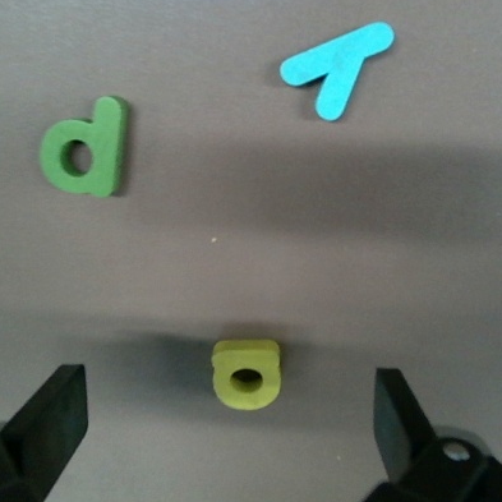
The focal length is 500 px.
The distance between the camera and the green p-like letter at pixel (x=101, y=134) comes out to 0.155 m.
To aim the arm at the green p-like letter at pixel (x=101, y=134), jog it 0.041 m to the left and 0.081 m up.
